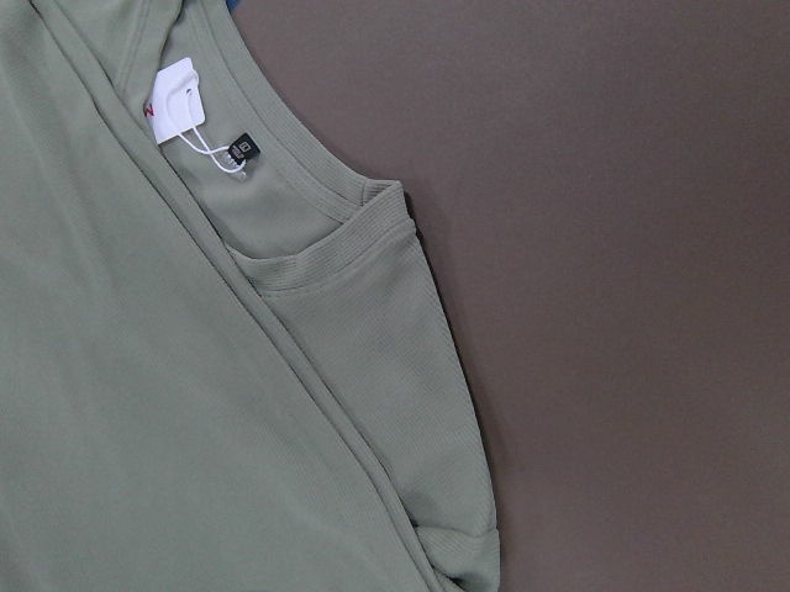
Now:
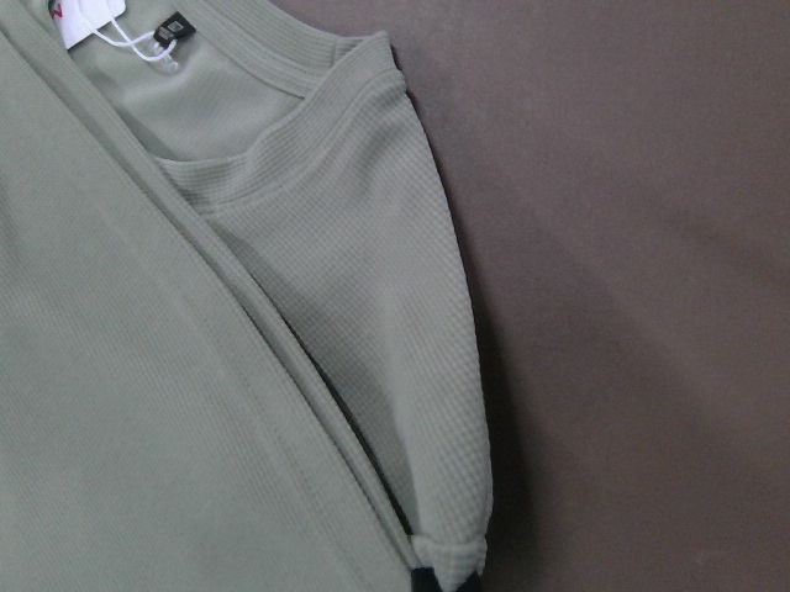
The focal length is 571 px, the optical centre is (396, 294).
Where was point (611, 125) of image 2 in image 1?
[557, 284]
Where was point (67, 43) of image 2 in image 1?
[158, 139]
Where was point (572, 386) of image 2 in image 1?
[511, 457]
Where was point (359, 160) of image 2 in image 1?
[379, 279]
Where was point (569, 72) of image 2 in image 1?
[532, 240]
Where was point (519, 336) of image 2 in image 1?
[480, 419]
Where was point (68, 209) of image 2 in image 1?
[162, 274]
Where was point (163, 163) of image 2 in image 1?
[235, 254]
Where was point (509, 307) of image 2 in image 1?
[475, 399]
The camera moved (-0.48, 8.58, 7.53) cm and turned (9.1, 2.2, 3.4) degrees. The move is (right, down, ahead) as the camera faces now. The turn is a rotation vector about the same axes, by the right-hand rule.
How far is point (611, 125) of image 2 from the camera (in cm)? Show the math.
In image 1: (557, 284)
Lens distortion: small
Without the rotation = (557, 284) rotated by (-9.1, -2.2, -3.4) degrees = (537, 366)
Parallax in y = 366 - 125 = 241 px
Pixels from centre = 366 - 294 = 72 px
Depth = (focal length * move down - pixels from centre * move ahead) / parallax = (571 * 8.58 - 72 * 7.53) / 241 = (4899.18 - 542.16) / 241 = 4357.02 / 241 = 18.1 cm
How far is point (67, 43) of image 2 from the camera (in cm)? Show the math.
In image 1: (158, 139)
Lens distortion: small
Without the rotation = (158, 139) rotated by (-9.1, -2.2, -3.4) degrees = (133, 246)
Parallax in y = 246 - 43 = 203 px
Pixels from centre = 246 - 294 = -48 px
Depth = (focal length * move down - pixels from centre * move ahead) / parallax = (571 * 8.58 - (-48) * 7.53) / 203 = (4899.18 - (-361.44)) / 203 = 5260.62 / 203 = 25.9 cm
